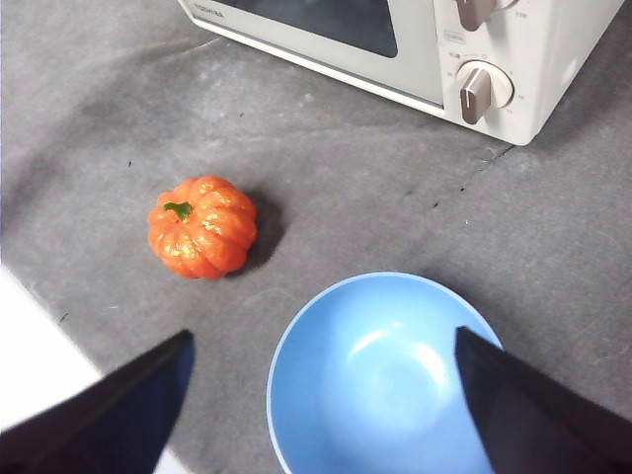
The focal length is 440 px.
What is the distance between the point at x=386, y=89 and the point at x=347, y=434, measured point to point in cm? Just about 23.6 cm.
Is it the point at x=347, y=434 or the point at x=89, y=181 that's farther from the camera? It would be the point at x=89, y=181.
Looking at this photo, what's the depth of the point at x=39, y=442 in cm? The depth is 7.1 cm.
